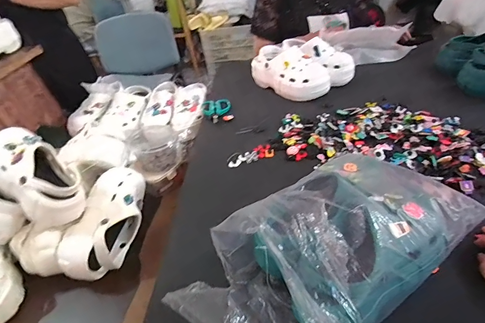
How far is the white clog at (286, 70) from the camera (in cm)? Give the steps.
Opposite edges: (256, 56), (329, 90)
Real size ≈ 23.7 cm
Apparent size = √((329 − 256)² + (90 − 56)²) = 81 px
Focal length ≈ 320 px
Depth = focal length × real size / apparent size = 320 × 23.7 / 81 = 93.6 cm
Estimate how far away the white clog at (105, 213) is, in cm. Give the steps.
Opposite edges: (131, 168), (78, 280)
Real size ≈ 26.0 cm
Apparent size = √((131 − 78)² + (280 − 168)²) = 124 px
Depth = focal length × real size / apparent size = 320 × 26.0 / 124 = 67.1 cm
